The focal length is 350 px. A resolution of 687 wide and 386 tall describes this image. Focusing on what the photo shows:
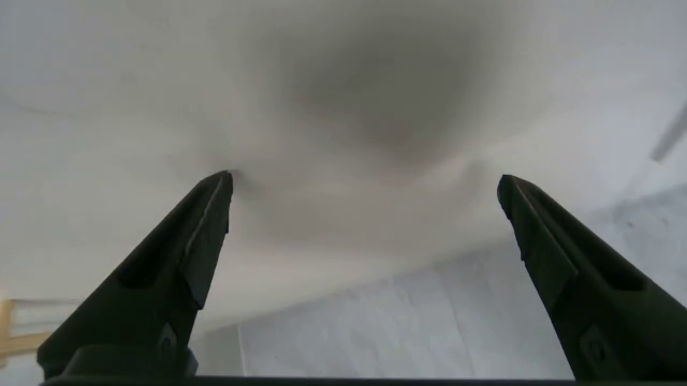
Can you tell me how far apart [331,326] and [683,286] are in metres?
0.579

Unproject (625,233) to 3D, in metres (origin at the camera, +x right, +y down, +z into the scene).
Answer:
(0.409, 0.058, 0.498)

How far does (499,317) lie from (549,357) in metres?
0.084

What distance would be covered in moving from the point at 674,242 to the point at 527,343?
0.244 metres

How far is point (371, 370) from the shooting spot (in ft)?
2.240

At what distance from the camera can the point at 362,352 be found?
2.298 feet

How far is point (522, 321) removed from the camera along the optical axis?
0.554 meters

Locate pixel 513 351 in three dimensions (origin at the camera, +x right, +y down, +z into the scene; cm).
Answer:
(27.5, 25.3, 55.4)

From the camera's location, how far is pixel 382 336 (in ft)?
2.240

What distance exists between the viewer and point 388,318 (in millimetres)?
682

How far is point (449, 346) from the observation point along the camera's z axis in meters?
0.611

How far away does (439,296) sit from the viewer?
2.077 feet

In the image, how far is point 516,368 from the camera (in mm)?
547

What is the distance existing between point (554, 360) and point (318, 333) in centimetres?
44.7

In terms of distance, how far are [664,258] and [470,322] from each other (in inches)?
11.19

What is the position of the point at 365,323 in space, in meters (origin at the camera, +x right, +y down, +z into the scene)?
(0.049, 0.264, 0.707)

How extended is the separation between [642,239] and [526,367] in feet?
0.827

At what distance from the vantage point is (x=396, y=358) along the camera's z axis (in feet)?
2.164
